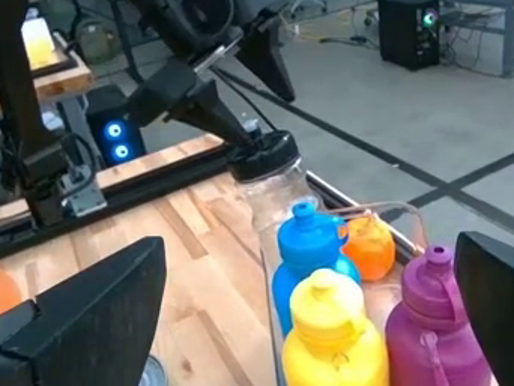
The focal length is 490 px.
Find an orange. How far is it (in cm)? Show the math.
Location: (367, 245)
Endpoints: (351, 218), (389, 272)
Apparent size = √((389 - 351)² + (272 - 218)²) = 66 px
True size ≈ 7.8 cm
Depth = focal length × true size / apparent size = 490 × 7.8 / 66 = 57.9 cm
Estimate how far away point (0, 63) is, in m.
0.598
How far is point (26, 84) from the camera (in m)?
0.639
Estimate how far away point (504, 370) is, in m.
0.090
